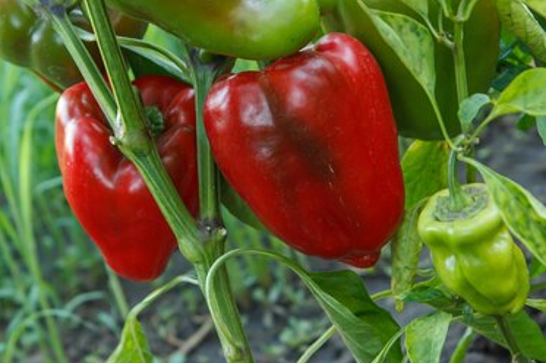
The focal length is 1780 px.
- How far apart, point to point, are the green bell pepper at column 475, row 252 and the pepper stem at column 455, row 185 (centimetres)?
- around 2.7 cm
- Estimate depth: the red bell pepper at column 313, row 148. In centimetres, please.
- around 73.6 cm
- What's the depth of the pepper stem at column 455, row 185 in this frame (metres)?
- around 0.684 m
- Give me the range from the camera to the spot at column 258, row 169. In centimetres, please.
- around 74.0 cm
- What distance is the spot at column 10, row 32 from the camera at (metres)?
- around 0.824 m
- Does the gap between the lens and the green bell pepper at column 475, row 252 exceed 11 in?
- yes
